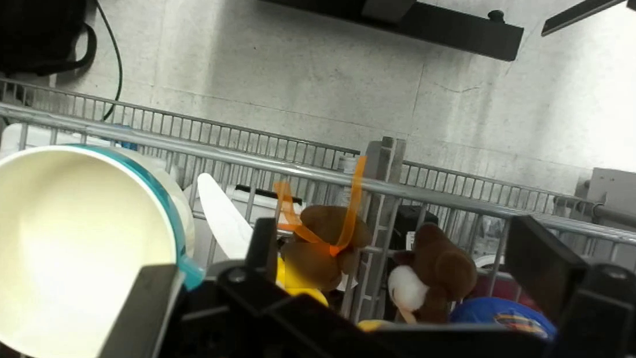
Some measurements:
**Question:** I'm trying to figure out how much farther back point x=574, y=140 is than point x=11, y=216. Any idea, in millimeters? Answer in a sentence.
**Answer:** Measured from the camera, point x=574, y=140 sits behind point x=11, y=216 by 749 mm.

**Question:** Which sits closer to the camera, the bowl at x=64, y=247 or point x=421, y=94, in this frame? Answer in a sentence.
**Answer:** For the bowl at x=64, y=247 versus point x=421, y=94, closer to the camera is the bowl at x=64, y=247.

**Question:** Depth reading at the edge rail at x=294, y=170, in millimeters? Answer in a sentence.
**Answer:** In camera coordinates, the edge rail at x=294, y=170 has a depth of 293 mm.

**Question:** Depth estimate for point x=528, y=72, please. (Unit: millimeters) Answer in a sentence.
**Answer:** The distance between the lens and point x=528, y=72 is 1007 mm.

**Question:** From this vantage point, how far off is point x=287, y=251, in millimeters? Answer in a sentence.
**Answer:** Point x=287, y=251 lies at roughly 290 mm from the camera.

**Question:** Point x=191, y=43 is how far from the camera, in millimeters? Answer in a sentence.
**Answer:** Point x=191, y=43 appears at a camera distance of 1004 mm.

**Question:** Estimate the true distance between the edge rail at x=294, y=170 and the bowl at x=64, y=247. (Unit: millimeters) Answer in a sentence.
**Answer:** The 3D distance between the edge rail at x=294, y=170 and the bowl at x=64, y=247 comes to 169 mm.

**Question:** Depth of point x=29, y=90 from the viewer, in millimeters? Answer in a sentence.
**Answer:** The z-distance from the camera to point x=29, y=90 is 980 mm.

